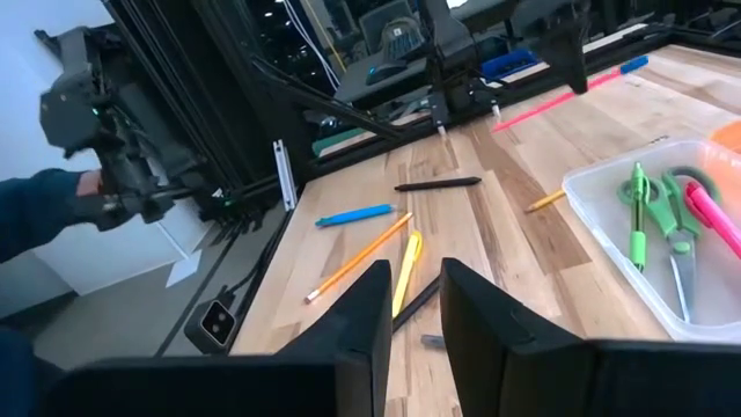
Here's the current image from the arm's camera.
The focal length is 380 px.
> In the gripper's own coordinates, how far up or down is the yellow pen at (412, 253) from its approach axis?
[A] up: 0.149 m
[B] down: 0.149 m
[B] down: 0.149 m
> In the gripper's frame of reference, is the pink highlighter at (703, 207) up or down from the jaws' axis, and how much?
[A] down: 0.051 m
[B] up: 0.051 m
[A] down: 0.051 m
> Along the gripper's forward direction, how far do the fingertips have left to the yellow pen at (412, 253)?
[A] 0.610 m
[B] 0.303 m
[B] 0.303 m
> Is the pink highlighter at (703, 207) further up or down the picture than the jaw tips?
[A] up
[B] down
[A] up
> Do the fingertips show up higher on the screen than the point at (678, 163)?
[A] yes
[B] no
[B] no
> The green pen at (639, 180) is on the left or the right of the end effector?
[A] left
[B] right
[B] right
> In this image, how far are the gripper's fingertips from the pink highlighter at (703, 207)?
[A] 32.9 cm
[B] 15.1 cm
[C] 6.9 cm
[A] 32.9 cm
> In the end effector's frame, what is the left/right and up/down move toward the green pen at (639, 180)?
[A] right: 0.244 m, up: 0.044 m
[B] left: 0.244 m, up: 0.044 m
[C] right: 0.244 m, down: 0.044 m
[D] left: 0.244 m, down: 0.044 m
[C] right: 0.244 m, down: 0.044 m
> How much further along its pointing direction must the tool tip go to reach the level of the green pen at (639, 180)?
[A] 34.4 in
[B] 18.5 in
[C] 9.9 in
[C] 9.9 in
